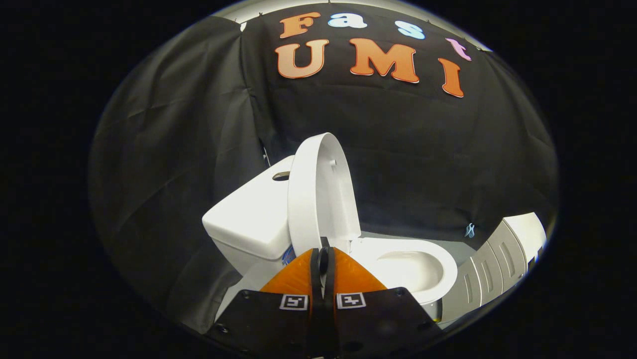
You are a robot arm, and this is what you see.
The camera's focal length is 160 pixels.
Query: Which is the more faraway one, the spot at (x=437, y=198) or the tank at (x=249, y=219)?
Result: spot at (x=437, y=198)
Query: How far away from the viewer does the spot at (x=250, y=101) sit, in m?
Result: 0.839
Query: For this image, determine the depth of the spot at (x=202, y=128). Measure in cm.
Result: 60.7
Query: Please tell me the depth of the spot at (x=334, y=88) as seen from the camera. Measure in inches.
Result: 29.6
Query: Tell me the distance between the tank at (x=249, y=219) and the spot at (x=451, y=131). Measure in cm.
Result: 106.8
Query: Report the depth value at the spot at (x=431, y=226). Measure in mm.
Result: 1054
